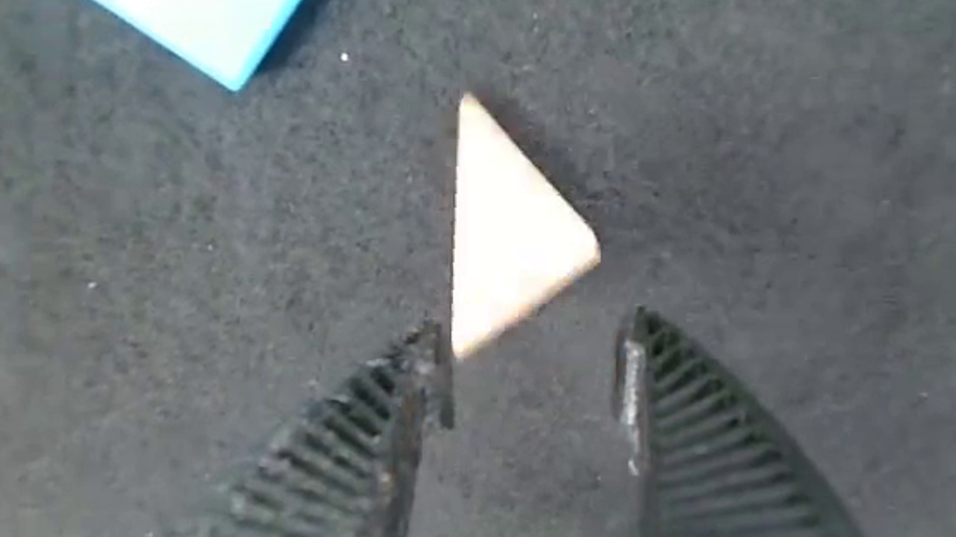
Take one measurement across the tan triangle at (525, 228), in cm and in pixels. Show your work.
Physical span ~ 2.5 cm
Opposite edges: (453, 226), (592, 230)
Span in the image = sqrt((592 - 453)**2 + (230 - 226)**2) = 139 px
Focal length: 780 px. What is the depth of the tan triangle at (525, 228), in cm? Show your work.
Depth = focal length * physical span / span in the image = 780 * 2.5 / 139 = 14.0 cm
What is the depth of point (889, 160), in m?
0.147
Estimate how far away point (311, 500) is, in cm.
9.1
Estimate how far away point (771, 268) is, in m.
0.154
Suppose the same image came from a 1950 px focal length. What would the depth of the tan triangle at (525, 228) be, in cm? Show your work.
Depth = focal length * physical span / span in the image = 1950 * 2.5 / 139 = 35.1 cm
